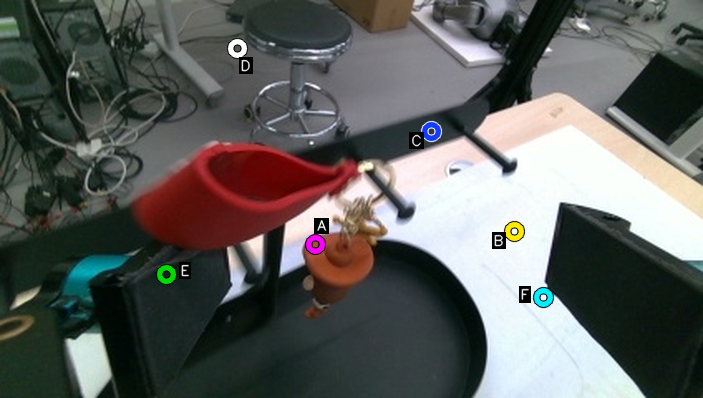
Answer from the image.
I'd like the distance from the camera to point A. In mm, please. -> 207 millimetres
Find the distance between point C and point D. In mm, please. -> 1821 millimetres
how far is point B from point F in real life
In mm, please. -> 79 millimetres
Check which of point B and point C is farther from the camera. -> Point B
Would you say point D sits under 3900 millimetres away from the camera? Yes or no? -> Yes
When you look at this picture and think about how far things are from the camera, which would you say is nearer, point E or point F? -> Point E
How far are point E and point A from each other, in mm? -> 142 millimetres
